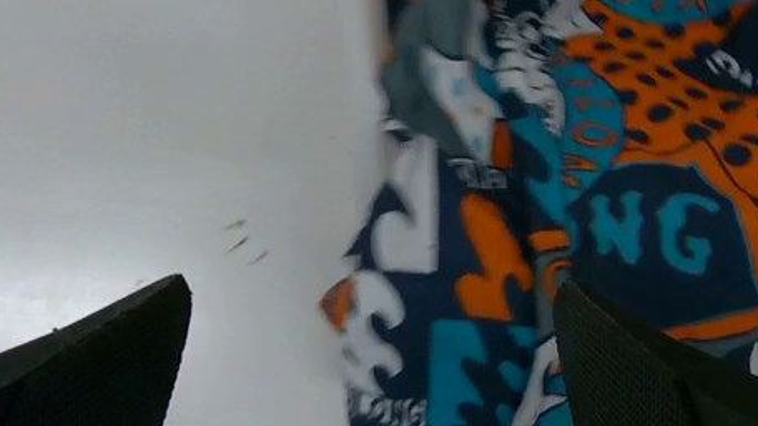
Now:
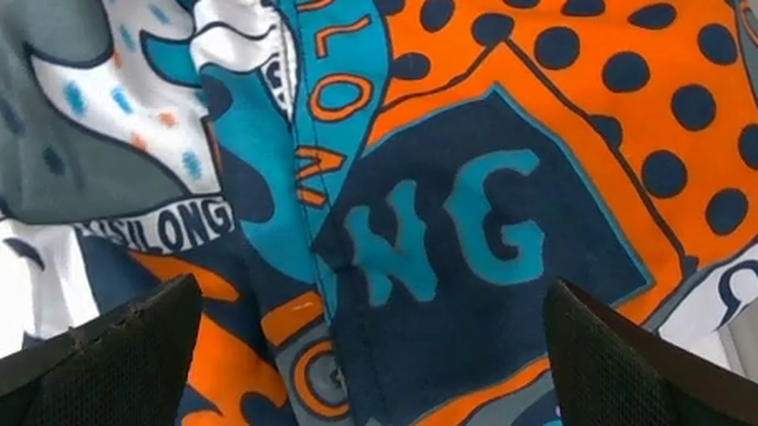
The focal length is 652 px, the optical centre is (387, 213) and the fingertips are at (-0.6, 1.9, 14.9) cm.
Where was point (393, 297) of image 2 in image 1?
[611, 253]
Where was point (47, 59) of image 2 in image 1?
[433, 46]
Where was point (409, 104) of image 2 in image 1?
[640, 153]
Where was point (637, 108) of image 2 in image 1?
out of view
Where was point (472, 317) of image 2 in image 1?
[656, 283]
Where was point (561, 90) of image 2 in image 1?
[734, 178]
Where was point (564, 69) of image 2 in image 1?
[739, 167]
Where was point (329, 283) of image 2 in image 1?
[574, 231]
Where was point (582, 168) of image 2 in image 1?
[742, 222]
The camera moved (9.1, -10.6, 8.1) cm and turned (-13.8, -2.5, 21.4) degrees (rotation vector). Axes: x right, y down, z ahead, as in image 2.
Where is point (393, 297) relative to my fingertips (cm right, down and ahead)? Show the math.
In image 1: (611, 253)
Lens distortion: small
Corrected for the turn = (611, 253) rotated by (13.8, 2.5, -21.4) degrees = (619, 3)
Parallax in y = 3 - 297 = -294 px
Pixels from centre = 3 - 213 = -210 px
Depth = (focal length * move down - pixels from centre * move ahead) / parallax = (652 * (-10.6) - (-210) * 8.1) / (-294) = (-6911.2 - (-1701)) / (-294) = -5210.2 / (-294) = 17.7 cm
Right of the camera = (x - centre x) * depth / focal length = (393 - 387) * 17.7 / 652 = 0.2 cm
Down from the camera = (y - centre y) * depth / focal length = (297 - 213) * 17.7 / 652 = 2.3 cm
Offset = (right, down, depth) - fingertips = (0.2, 2.3, 17.7) - (-0.6, 1.9, 14.9) = (0.8, 0.4, 2.8) cm
Would the fingertips close on that exact spot? no
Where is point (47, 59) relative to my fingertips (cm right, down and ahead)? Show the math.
In image 1: (433, 46)
Lens distortion: small
Corrected for the turn = (433, 46) rotated by (13.8, 2.5, -21.4) degrees = (365, -145)
Parallax in x = 365 - 47 = 318 px
Pixels from centre = 365 - 387 = -22 px
Depth = (focal length * move right - pixels from centre * move ahead) / parallax = (652 * 9.1 - (-22) * 8.1) / 318 = (5933.2 - (-178.2)) / 318 = 6111.4 / 318 = 19.2 cm
Right of the camera = (x - centre x) * depth / focal length = (47 - 387) * 19.2 / 652 = -10.0 cm
Down from the camera = (y - centre y) * depth / focal length = (59 - 213) * 19.2 / 652 = -4.5 cm
Offset = (right, down, depth) - fingertips = (-10.0, -4.5, 19.2) - (-0.6, 1.9, 14.9) = (-9.4, -6.4, 4.3) cm
Would the fingertips close on that exact spot? no
